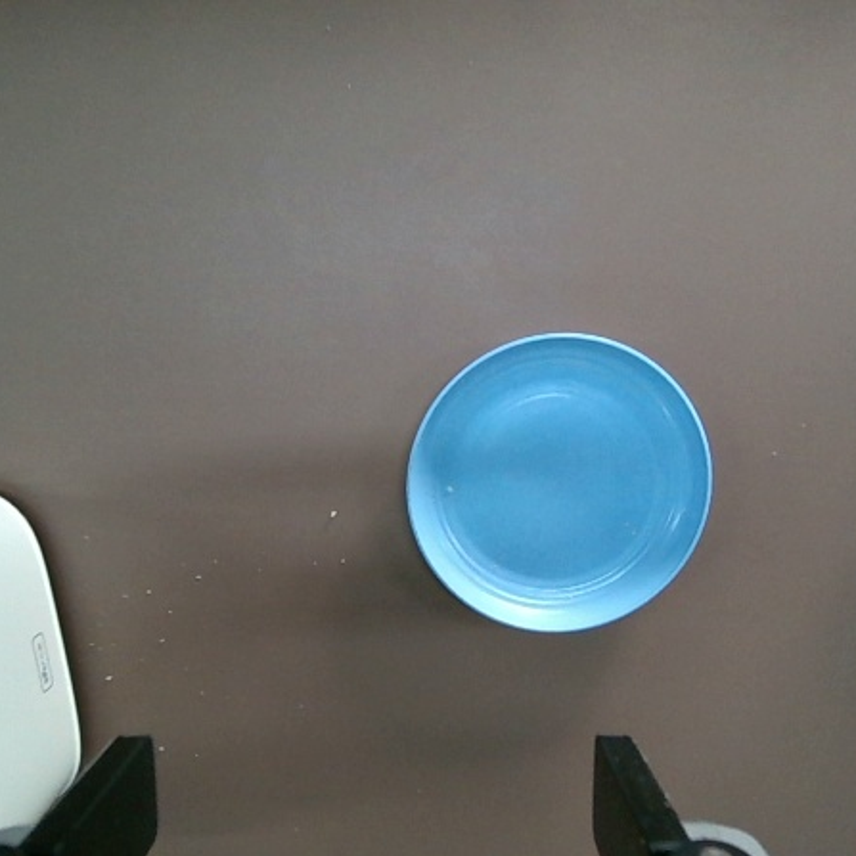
**Question:** left or right: which way should the blue plate near (560, 481) move to be centred horizontally in the shot?
**Answer:** Left.

**Question:** Is the 8 centimeters finger gap wide enough to fit the blue plate near (560, 481)? True or false?
**Answer:** False.

